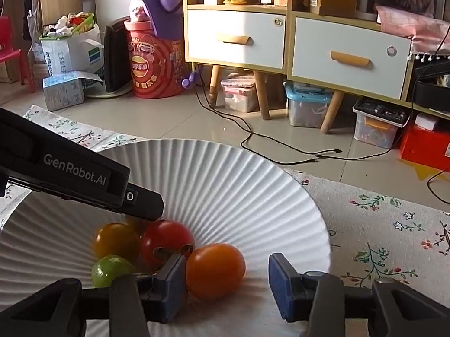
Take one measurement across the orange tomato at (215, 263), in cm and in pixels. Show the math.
Physical size ≈ 3.0 cm
Endpoints: (215, 243), (215, 298)
Size in the image = 298 - 243 = 55 px
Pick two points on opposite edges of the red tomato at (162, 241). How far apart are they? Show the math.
Physical size ≈ 3.2 cm
Endpoints: (140, 250), (190, 232)
Size in the image = sqrt((190 - 140)^2 + (250 - 232)^2) = 53 px
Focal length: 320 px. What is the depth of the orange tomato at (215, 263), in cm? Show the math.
Distance = focal length * physical size / size in the image = 320 * 3.0 / 55 = 17.5 cm
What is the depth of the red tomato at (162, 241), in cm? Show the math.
Distance = focal length * physical size / size in the image = 320 * 3.2 / 53 = 19.3 cm
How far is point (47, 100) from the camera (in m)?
1.25
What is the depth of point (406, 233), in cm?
22.8
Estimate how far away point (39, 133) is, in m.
0.10
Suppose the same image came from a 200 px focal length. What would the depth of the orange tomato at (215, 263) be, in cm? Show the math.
Distance = focal length * physical size / size in the image = 200 * 3.0 / 55 = 10.9 cm
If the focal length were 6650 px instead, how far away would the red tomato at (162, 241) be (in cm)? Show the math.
Distance = focal length * physical size / size in the image = 6650 * 3.2 / 53 = 401.5 cm
